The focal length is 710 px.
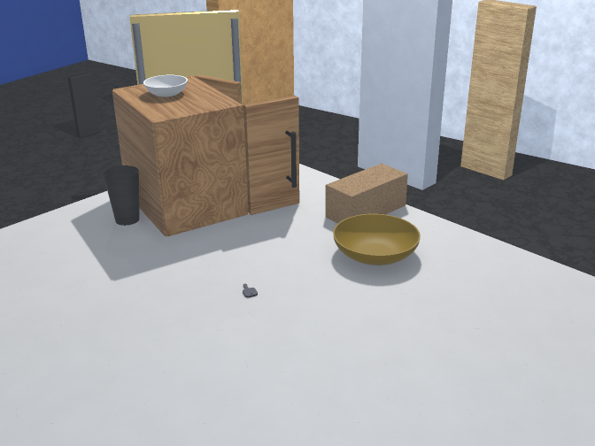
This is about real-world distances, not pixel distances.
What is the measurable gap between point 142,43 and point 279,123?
1465 millimetres

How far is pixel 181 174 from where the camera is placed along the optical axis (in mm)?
1429

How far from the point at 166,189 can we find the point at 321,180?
0.434m

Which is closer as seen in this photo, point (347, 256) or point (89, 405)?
point (89, 405)

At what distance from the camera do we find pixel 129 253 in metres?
1.411

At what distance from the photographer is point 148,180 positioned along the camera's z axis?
1.474 metres

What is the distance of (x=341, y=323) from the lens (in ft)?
3.932

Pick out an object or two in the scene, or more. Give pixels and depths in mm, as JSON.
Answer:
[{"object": "cup", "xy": [123, 193], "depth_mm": 1473}, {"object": "box", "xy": [367, 193], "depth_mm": 1480}, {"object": "bowl", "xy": [166, 81], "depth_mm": 1538}]

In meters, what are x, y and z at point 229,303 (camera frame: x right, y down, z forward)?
(-0.120, 0.142, 1.254)

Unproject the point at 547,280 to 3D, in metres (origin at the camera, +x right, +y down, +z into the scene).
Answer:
(0.460, 0.107, 1.310)

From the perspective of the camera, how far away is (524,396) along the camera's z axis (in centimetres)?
103.9

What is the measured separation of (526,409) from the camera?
1.014 m

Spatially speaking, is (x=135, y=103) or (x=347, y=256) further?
(x=135, y=103)

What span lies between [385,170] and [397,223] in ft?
0.571

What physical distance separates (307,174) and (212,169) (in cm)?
34.6

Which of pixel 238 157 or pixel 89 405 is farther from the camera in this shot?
pixel 238 157

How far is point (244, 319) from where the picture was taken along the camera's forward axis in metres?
1.212

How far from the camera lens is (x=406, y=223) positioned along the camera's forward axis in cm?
142.2
